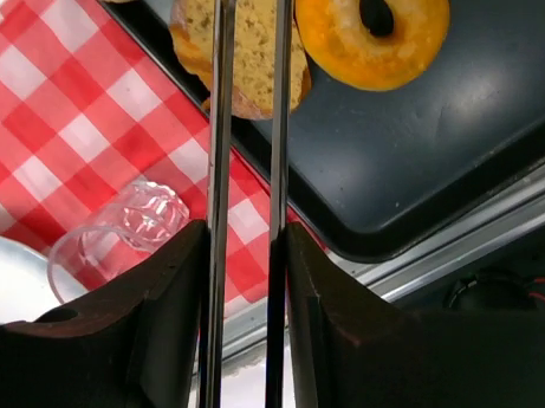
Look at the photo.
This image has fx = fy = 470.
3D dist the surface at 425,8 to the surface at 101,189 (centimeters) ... 27
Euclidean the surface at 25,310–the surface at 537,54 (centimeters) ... 46
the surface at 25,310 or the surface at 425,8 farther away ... surface at 25,310
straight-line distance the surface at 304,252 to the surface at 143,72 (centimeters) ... 25
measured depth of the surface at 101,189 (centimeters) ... 37
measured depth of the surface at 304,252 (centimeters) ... 11
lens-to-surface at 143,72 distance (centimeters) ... 31
